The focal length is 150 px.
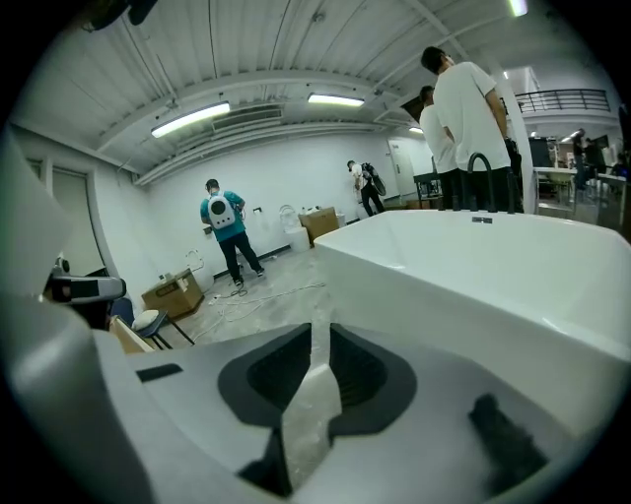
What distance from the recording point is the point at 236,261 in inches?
86.12

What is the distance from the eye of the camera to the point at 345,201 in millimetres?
3869

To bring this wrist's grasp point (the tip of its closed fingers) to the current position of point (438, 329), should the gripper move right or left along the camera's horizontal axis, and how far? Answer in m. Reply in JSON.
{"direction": "right", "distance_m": 0.303}

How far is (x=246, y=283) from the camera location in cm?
221.3

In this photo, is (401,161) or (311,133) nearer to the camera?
(311,133)

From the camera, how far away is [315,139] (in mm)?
3297

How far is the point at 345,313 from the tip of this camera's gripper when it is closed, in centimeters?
88.2

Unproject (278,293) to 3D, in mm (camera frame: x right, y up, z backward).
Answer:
(-442, -482, -1621)

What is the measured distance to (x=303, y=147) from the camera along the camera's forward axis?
3.229m

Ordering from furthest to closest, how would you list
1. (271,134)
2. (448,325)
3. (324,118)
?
(324,118) → (271,134) → (448,325)

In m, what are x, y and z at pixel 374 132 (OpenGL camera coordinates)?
(1.820, 3.842, -3.878)

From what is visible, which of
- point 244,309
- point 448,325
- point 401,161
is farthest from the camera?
point 401,161

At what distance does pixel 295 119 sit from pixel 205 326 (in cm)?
431.8

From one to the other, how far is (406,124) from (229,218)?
558.0 centimetres

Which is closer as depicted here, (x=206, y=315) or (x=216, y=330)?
(x=216, y=330)

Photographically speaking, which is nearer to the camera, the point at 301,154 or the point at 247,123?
the point at 247,123

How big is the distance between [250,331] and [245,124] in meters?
3.303

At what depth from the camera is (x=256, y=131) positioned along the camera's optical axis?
2.368 metres

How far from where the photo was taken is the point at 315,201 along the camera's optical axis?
357.4 cm

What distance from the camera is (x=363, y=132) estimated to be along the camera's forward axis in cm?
366.8

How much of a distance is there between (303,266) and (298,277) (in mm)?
332

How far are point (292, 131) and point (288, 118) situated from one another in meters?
0.451

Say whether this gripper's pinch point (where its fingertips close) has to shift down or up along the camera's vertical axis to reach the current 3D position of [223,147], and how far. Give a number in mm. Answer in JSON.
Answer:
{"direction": "up", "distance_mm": 2128}

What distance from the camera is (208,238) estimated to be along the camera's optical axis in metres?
2.797

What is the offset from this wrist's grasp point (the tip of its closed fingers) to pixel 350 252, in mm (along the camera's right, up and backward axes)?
(135, 48, -464)

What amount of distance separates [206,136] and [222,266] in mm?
2732

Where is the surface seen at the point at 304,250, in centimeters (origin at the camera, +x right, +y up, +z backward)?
(-26.8, 1.6, -295.3)
